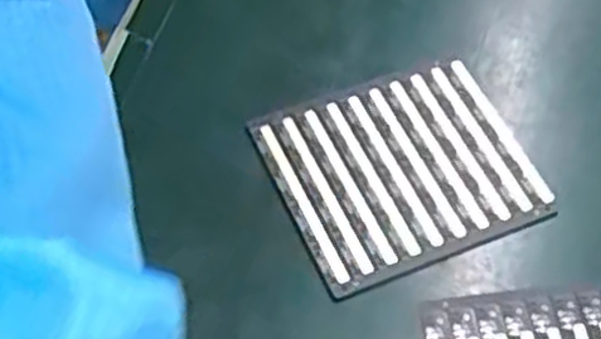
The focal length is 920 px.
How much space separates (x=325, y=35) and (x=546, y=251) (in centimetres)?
13.9

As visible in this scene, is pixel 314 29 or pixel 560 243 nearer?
pixel 560 243

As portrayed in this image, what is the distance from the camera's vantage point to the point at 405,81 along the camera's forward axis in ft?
1.31

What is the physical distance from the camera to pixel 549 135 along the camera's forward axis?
0.39 m

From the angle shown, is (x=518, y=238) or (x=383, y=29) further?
(x=383, y=29)

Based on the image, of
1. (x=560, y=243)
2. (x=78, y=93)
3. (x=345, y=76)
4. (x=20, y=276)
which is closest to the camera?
(x=20, y=276)

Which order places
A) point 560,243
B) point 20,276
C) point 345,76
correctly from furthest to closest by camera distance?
1. point 345,76
2. point 560,243
3. point 20,276

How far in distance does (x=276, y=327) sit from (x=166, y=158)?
0.09 metres

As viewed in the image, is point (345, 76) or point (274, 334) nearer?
point (274, 334)

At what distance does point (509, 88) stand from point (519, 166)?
0.04 metres

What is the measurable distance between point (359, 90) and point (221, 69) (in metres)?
0.06

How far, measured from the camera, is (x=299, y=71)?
0.41 meters

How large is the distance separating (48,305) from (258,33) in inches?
8.26

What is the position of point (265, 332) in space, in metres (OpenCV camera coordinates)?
(-0.013, 0.059, 0.334)

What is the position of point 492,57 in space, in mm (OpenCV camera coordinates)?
(86, -51, 414)

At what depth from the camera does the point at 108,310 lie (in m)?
0.25

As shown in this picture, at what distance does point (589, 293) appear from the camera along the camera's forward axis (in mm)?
343

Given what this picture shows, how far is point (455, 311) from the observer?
34.0 cm

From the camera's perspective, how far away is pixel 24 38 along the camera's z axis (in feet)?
1.02

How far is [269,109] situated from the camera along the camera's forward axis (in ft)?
1.30

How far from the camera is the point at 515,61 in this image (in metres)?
0.41

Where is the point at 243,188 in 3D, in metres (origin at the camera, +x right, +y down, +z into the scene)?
(-0.023, 0.008, 0.374)

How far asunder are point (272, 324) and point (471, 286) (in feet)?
0.25
